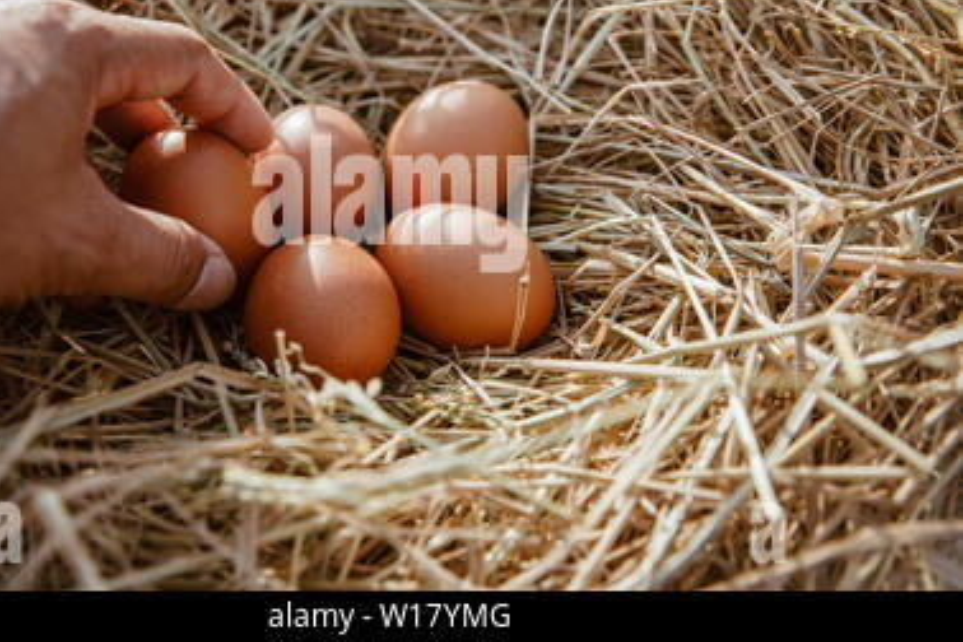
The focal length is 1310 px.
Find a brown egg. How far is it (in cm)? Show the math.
Location: (467, 276)
Edge pixels: (388, 233), (549, 322)
Size in the image = √((549 - 388)² + (322 - 233)²) = 184 px
True size ≈ 5.5 cm
Distance = focal length · true size / size in the image = 1310 · 5.5 / 184 = 39.2 cm
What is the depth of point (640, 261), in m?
0.397
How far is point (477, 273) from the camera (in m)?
0.388
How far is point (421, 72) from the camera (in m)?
0.465
